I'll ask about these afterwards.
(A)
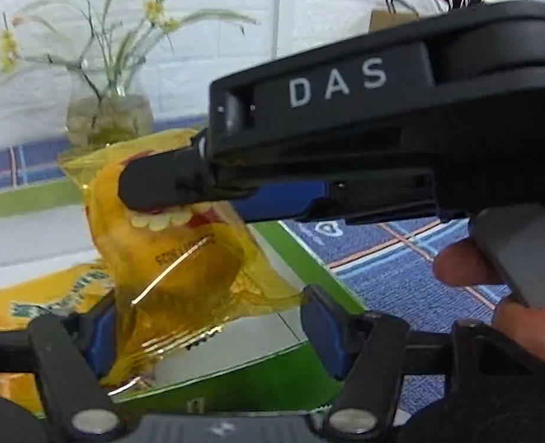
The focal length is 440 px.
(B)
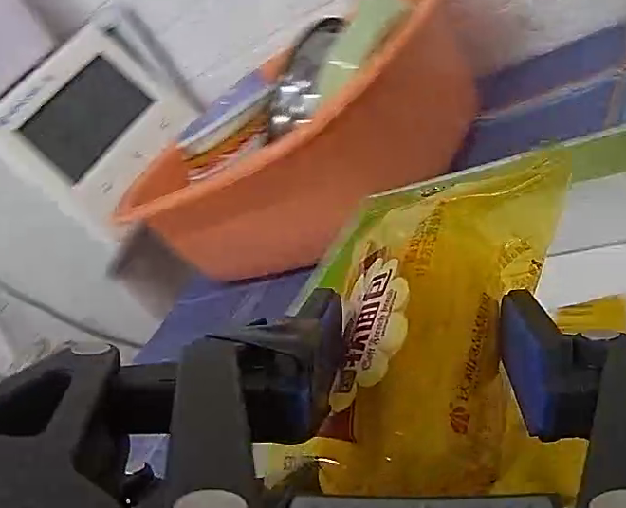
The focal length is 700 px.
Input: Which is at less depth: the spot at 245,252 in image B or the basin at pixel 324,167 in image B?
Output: The basin at pixel 324,167 in image B.
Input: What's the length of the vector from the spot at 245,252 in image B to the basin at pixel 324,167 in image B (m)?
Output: 0.144m.
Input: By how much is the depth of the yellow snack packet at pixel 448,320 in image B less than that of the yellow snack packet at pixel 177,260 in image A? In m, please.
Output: 0.025m.
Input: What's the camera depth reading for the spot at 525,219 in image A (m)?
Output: 0.103m.
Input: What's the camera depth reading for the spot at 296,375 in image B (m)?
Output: 0.100m.
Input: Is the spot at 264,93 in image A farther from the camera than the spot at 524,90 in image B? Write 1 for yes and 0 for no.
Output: 0
